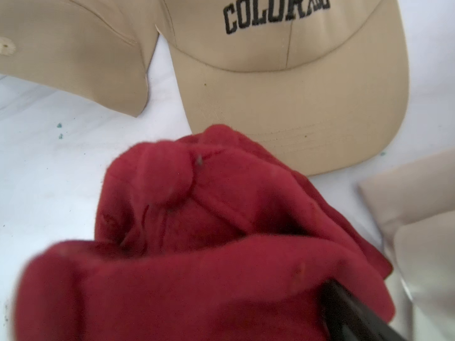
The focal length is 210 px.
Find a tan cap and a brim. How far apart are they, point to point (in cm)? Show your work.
Tan cap: at (291, 65), depth ≈ 14.5 cm
Brim: at (323, 111), depth ≈ 14.6 cm
Difference in the image plane ≈ 3.7 cm
Depth difference = 14.6 - 14.5 = 0.1 cm
Distance = sqrt(difference in the image plane^2 + depth difference^2) = sqrt(3.7^2 + 0.1^2) = 3.7 cm
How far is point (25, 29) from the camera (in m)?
0.116
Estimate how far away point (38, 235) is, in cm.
19.5
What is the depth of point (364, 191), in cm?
14.7
